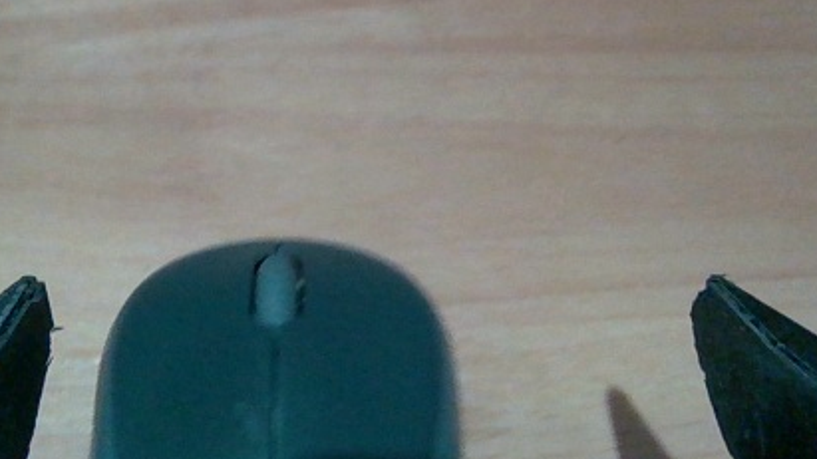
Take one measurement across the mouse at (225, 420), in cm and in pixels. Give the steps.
Real size ≈ 5.3 cm
Endpoints: (94, 420), (458, 420)
Apparent size = 458 - 94 = 364 px
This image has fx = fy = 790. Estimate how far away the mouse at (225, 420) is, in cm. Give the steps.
Depth = focal length · real size / apparent size = 790 · 5.3 / 364 = 11.5 cm
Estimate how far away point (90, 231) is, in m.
0.166
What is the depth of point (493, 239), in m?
0.169
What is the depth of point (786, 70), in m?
0.203
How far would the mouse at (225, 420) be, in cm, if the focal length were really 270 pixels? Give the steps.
Depth = focal length · real size / apparent size = 270 · 5.3 / 364 = 3.9 cm
